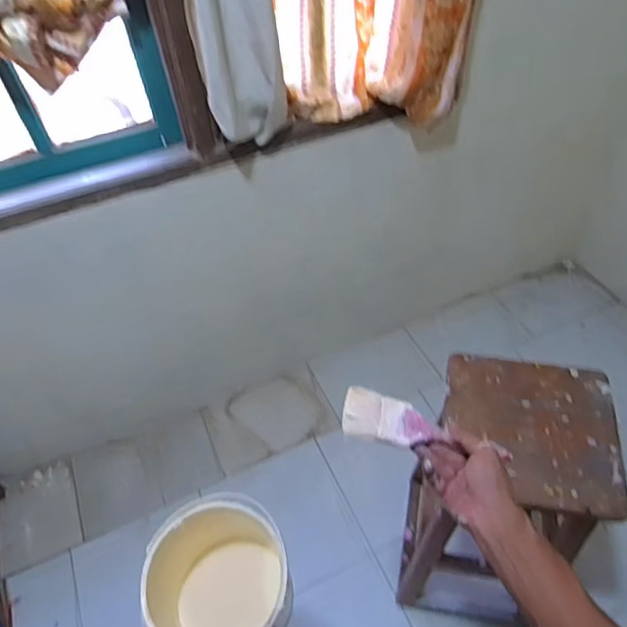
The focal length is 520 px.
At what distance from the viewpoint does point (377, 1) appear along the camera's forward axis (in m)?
1.07

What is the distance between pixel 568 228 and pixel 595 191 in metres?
0.16

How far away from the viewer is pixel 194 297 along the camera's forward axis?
60.79 inches

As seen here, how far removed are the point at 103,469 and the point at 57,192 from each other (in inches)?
33.49

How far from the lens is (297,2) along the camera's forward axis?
40.91 inches

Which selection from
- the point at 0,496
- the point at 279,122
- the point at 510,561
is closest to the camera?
the point at 510,561

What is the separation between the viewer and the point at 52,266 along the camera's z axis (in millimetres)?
1333

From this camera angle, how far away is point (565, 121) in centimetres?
161.0

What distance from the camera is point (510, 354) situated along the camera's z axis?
5.539ft

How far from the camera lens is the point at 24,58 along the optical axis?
83.9cm

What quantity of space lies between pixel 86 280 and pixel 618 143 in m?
1.53

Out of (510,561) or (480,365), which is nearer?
(510,561)

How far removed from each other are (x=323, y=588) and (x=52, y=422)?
2.917ft

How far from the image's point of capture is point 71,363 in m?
1.46

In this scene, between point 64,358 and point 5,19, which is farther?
point 64,358

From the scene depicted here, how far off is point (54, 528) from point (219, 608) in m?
0.90

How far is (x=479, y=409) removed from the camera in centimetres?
91.2

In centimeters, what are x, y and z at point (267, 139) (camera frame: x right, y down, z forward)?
(-9.9, -37.1, 111.0)

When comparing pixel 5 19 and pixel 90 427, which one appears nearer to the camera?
pixel 5 19

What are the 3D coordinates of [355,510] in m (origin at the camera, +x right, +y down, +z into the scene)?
(0.114, 0.533, 1.384)

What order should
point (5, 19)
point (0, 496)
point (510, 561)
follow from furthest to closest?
point (0, 496) > point (5, 19) > point (510, 561)

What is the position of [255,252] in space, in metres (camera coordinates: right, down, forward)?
(-0.174, -0.181, 1.528)

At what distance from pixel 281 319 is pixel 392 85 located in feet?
2.49
